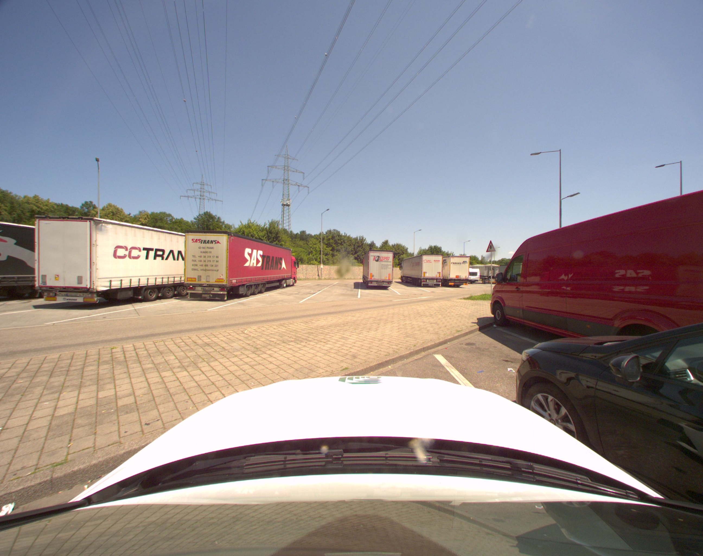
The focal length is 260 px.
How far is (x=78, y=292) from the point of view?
1252cm

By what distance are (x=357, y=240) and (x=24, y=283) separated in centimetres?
5164

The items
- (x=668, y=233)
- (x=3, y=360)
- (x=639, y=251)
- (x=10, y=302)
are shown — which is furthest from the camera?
(x=10, y=302)

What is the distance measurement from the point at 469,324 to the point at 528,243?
269cm

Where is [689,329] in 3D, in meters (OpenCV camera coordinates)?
(1.82, 0.28, 1.44)

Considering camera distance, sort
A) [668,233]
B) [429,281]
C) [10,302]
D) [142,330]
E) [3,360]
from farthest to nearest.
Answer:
[429,281] → [10,302] → [142,330] → [3,360] → [668,233]

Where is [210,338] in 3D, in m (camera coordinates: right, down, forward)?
(-3.23, 1.36, 5.80)

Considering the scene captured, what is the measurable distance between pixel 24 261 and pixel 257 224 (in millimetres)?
32733

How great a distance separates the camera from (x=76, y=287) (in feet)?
37.8

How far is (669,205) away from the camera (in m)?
3.43

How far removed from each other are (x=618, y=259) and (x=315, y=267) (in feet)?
150

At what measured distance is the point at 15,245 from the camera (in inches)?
537

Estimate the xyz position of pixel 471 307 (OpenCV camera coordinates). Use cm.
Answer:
(507, 135, 1159)

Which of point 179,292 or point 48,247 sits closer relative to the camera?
point 48,247

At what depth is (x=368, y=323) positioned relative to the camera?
25.4 ft

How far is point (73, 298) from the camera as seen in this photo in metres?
11.7

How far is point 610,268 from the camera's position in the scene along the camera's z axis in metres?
4.20

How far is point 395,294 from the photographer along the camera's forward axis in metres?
22.2

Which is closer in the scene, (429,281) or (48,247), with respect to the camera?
(48,247)

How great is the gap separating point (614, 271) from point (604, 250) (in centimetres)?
40

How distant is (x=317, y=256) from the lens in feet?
171

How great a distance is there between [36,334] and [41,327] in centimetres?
191

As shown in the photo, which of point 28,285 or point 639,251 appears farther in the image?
point 28,285
